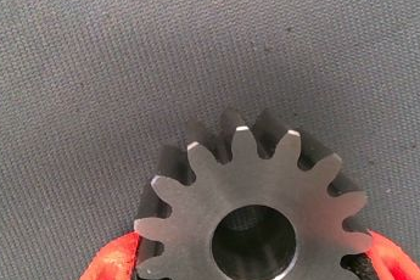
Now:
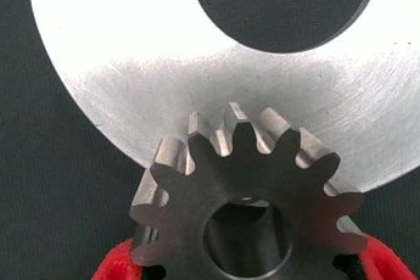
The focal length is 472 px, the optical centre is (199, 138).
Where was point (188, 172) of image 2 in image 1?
moved
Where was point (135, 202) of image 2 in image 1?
on the gripper
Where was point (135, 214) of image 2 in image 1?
on the gripper
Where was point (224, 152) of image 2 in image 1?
moved
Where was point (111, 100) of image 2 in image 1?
out of view
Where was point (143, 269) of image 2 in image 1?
on the gripper
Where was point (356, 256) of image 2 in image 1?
on the gripper
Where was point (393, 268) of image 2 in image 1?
on the gripper
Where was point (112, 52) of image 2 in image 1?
out of view
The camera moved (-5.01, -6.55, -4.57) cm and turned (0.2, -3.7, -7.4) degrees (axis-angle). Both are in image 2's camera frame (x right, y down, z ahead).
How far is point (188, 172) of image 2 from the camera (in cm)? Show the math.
Same point in image 1: it moved, so can't triangulate
Estimated depth ≈ 7.8 cm
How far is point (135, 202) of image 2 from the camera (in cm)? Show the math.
Same point in image 1: it moves with the camera, so can't triangulate
Estimated depth ≈ 8.1 cm
